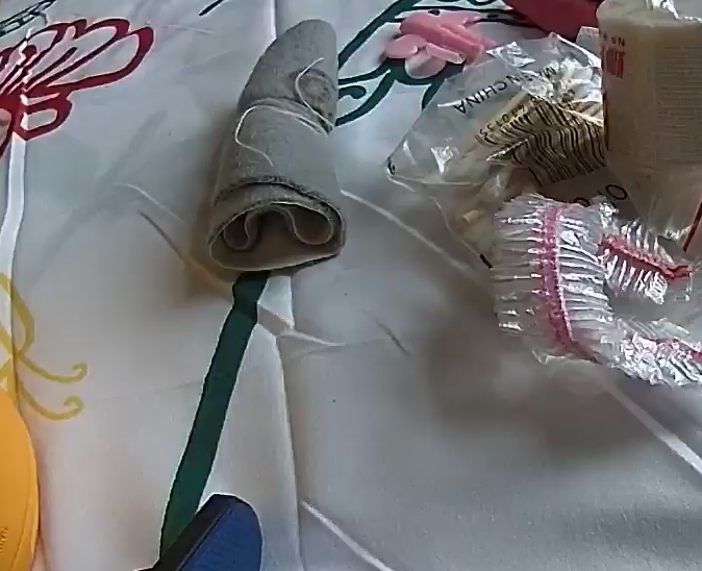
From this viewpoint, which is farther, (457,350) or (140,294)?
(140,294)

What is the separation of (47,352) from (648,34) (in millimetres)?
166

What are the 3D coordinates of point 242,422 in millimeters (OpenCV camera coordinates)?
(-24, 28, 131)

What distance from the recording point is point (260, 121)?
6.35 inches

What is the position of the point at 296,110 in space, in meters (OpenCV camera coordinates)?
(-0.016, -0.047, 0.170)

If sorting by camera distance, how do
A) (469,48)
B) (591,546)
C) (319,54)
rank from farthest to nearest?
(469,48), (319,54), (591,546)

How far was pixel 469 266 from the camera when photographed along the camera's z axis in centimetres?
14.6

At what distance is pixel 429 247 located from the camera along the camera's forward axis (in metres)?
0.152

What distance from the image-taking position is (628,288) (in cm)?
12.8

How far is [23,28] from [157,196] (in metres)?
0.256

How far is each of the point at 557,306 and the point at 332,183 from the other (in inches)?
2.69

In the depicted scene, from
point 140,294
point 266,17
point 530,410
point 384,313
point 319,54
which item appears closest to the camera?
point 530,410

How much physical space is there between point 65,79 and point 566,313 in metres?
0.253

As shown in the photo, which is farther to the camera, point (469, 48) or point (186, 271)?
point (469, 48)

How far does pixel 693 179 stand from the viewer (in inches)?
5.34

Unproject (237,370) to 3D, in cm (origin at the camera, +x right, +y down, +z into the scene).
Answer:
(-2.6, 1.8, 14.0)

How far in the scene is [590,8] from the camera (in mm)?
200

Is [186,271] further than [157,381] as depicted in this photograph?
Yes

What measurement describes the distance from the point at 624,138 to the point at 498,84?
0.121 feet

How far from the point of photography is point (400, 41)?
221 millimetres

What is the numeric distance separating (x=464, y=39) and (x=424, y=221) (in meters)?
0.088

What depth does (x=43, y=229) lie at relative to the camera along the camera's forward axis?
0.632 feet

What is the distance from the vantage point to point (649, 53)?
0.124m
